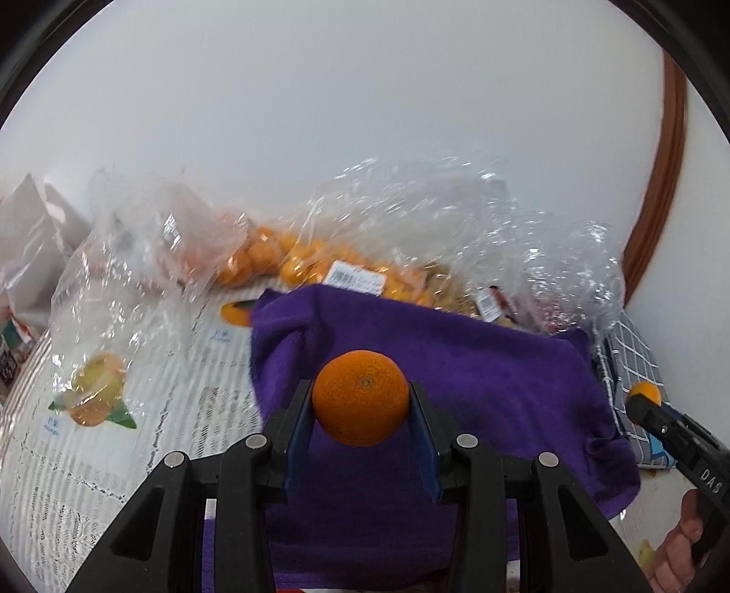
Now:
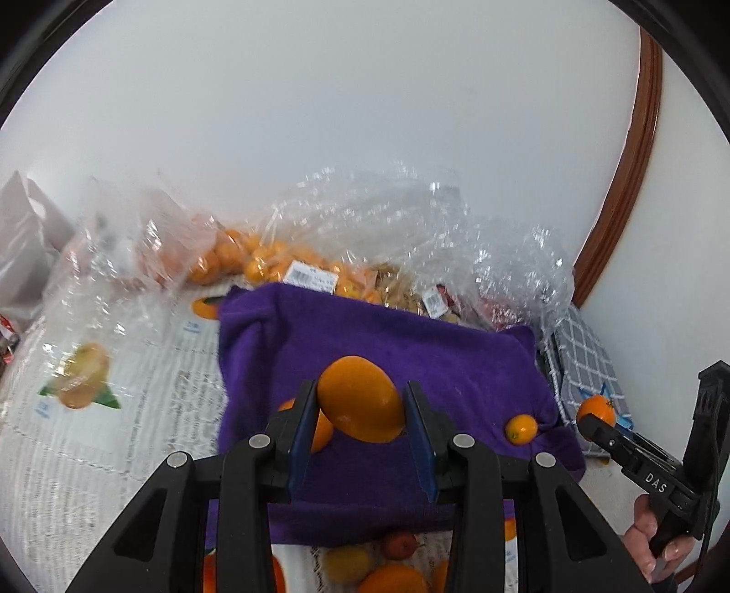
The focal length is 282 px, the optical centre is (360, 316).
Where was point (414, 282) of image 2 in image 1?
[466, 282]
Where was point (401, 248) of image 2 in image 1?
[450, 246]
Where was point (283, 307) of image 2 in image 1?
[324, 312]
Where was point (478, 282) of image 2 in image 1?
[530, 281]
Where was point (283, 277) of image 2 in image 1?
[324, 279]
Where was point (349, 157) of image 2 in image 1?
[389, 148]
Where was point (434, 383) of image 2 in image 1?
[491, 396]
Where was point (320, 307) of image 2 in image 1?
[366, 311]
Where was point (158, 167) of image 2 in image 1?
[181, 165]
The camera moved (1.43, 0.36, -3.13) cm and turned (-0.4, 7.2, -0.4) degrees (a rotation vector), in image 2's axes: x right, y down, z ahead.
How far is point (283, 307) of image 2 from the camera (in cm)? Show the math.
Match in image 1: (324, 312)
Lens distortion: small
Corrected for the turn = (324, 312) rotated by (0.4, -7.2, 0.4) degrees = (287, 310)
Shift in x = 287 - 283 = 4 px, too small to triangulate
Depth: about 26.2 cm
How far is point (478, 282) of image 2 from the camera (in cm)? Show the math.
Match in image 1: (530, 281)
Lens distortion: too large to triangulate
Depth: about 38.3 cm
